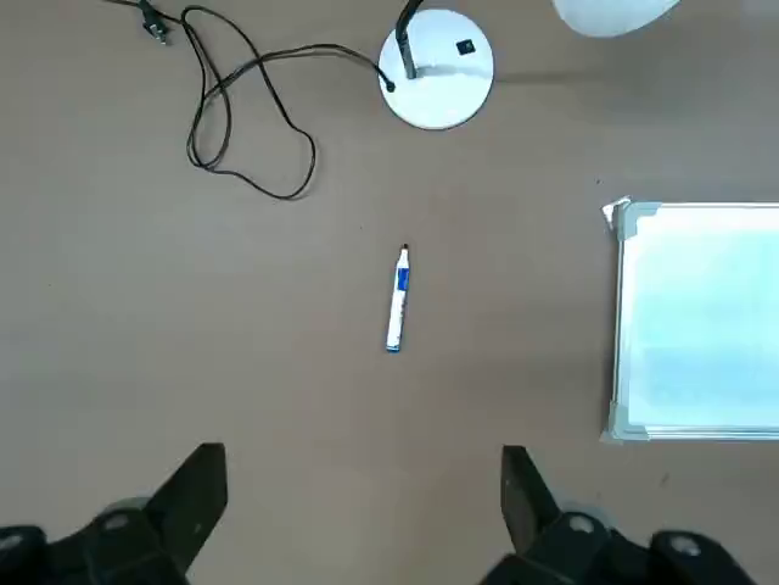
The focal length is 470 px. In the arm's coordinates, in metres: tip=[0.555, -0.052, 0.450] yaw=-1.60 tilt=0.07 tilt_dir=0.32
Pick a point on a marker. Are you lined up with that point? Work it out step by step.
Marker: at (396, 301)
Spot straight below the gripper: (398, 317)
Error right in the picture ≈ -0.004 m
Error up in the picture ≈ 0.019 m
Picture right, in the arm's axes = (cos(yaw), sin(yaw)) = (cos(-1.60), sin(-1.60)) = (-0.029, -1.000)
Picture up, in the arm's axes = (-sin(yaw), cos(yaw)) = (1.000, -0.029)
Move = error right · picture right + error up · picture up = -0.004 · (-0.029, -1.000) + 0.019 · (1.000, -0.029) = (0.019, 0.003) m
New position = tip + move = (0.555, -0.052) + (0.019, 0.003) = (0.574, -0.049) m
Distance to move = √(0.019² + 0.003²) = 0.019 m
Lined up (within 0.02 m)? 0.019 < 0.02, so yes
